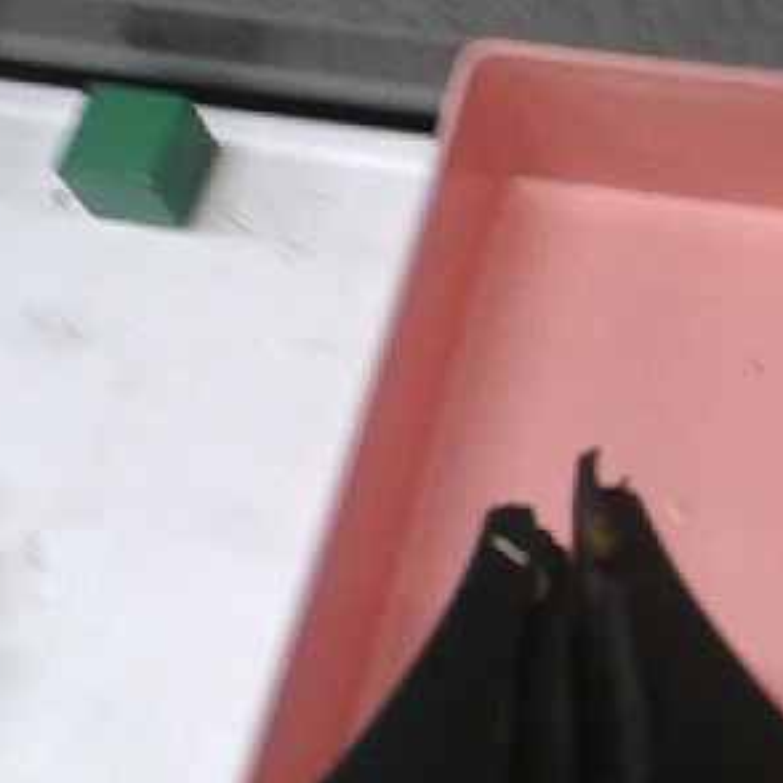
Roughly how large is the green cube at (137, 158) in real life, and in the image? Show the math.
Real size ≈ 6.5 cm
Endpoints: (114, 216), (165, 90)
Size in pixels = √((165 − 114)² + (216 − 90)²) = 136 px
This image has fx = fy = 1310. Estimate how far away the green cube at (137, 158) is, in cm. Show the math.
Depth = focal length × real size ÷ size in pixels = 1310 × 6.5 ÷ 136 = 62.6 cm
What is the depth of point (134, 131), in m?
0.590
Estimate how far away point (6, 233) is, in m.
0.628
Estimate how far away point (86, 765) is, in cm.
51.3
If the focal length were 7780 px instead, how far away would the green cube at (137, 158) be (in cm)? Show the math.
Depth = focal length × real size ÷ size in pixels = 7780 × 6.5 ÷ 136 = 371.8 cm
